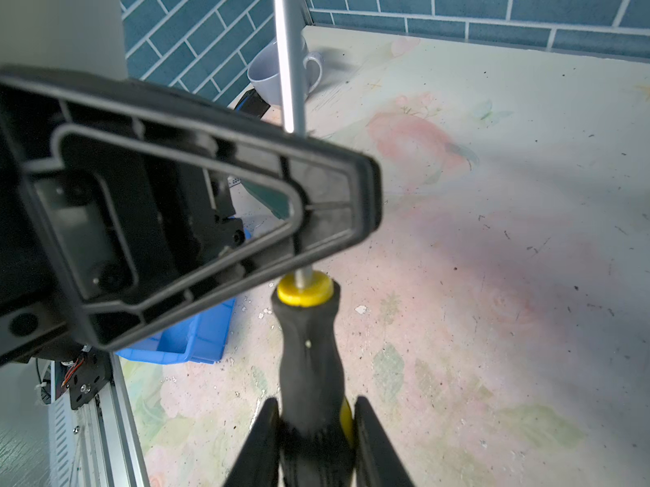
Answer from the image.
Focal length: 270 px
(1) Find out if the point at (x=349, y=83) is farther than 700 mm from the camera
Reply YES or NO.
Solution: NO
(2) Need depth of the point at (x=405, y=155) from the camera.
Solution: approx. 393 mm
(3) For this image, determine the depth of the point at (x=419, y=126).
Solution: approx. 410 mm
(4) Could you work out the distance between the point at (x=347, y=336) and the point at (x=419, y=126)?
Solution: approx. 298 mm
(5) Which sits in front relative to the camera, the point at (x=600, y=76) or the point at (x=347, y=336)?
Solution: the point at (x=347, y=336)
